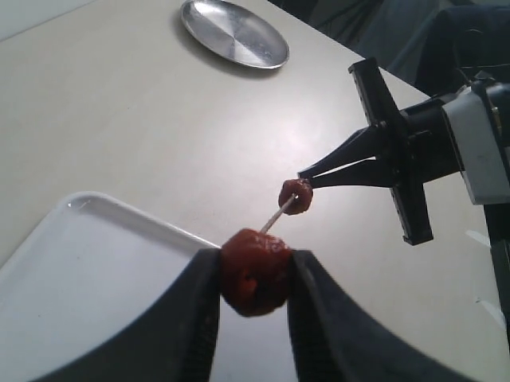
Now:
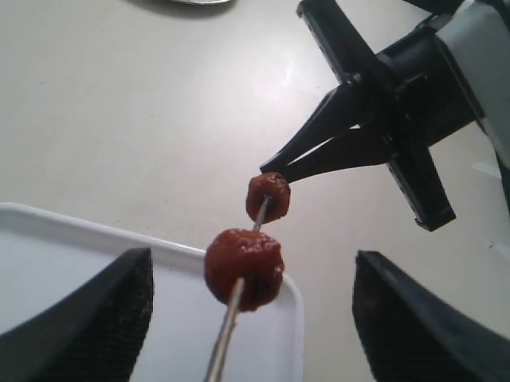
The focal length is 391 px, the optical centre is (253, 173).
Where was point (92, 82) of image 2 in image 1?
[166, 113]
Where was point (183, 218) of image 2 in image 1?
[227, 229]
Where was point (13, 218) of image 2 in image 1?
[102, 204]
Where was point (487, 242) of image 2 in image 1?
[475, 298]
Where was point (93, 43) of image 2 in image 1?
[169, 84]
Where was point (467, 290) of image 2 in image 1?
[454, 334]
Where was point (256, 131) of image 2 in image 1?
[289, 173]
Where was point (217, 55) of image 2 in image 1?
[263, 108]
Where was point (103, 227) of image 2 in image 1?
[168, 223]
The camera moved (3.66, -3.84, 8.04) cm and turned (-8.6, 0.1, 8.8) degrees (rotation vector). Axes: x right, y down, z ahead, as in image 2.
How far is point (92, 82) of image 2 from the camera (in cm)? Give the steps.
Same point in image 1: (166, 113)
Lens distortion: small
With the camera's turn undone = (166, 113) rotated by (8.6, -0.1, -8.8) degrees = (149, 66)
Parallax in x = 149 - 92 = 57 px
Pixels from centre = 149 - 253 = -104 px
Depth = (focal length * move right - pixels from centre * move ahead) / parallax = (391 * 3.66 - (-104) * 8.04) / 57 = (1431.06 - (-836.16)) / 57 = 2267.22 / 57 = 39.8 cm
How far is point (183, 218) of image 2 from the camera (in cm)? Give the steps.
Same point in image 1: (227, 229)
Lens distortion: small
With the camera's turn undone = (227, 229) rotated by (8.6, -0.1, -8.8) degrees = (231, 173)
Parallax in x = 231 - 183 = 48 px
Pixels from centre = 231 - 253 = -22 px
Depth = (focal length * move right - pixels from centre * move ahead) / parallax = (391 * 3.66 - (-22) * 8.04) / 48 = (1431.06 - (-176.88)) / 48 = 1607.94 / 48 = 33.5 cm
